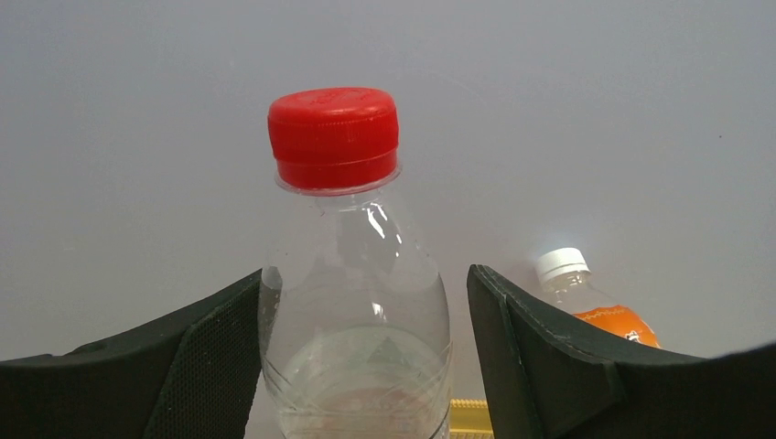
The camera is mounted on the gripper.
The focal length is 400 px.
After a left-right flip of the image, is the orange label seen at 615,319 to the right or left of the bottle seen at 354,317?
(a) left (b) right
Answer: a
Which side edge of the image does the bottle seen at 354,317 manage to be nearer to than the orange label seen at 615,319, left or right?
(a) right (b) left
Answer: b
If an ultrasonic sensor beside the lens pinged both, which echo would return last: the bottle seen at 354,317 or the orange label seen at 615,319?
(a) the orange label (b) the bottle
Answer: a
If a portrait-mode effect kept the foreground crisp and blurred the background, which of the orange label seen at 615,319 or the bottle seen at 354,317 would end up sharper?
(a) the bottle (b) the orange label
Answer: a
